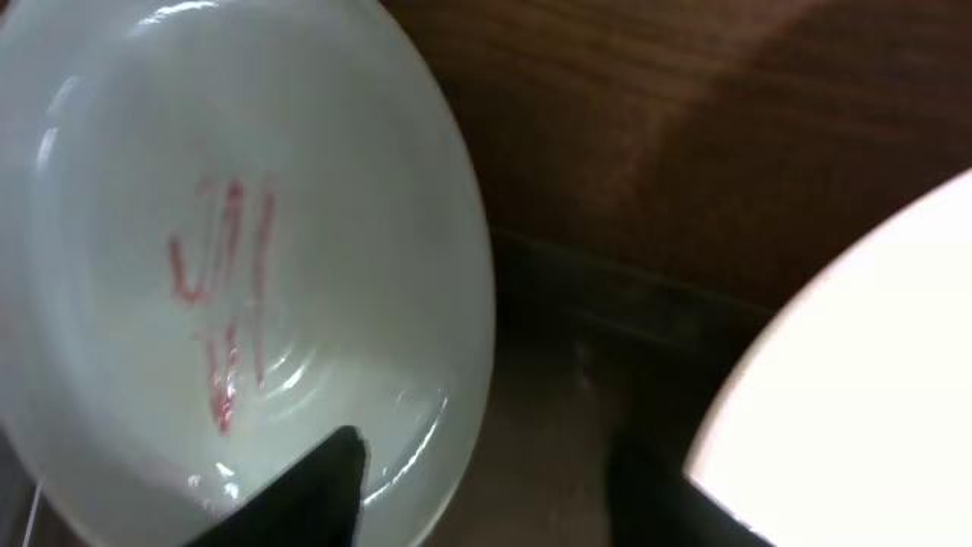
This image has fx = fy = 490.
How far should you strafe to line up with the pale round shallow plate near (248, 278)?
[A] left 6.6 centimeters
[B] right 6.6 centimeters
A
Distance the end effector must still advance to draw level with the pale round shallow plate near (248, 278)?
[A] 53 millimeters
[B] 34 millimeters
A
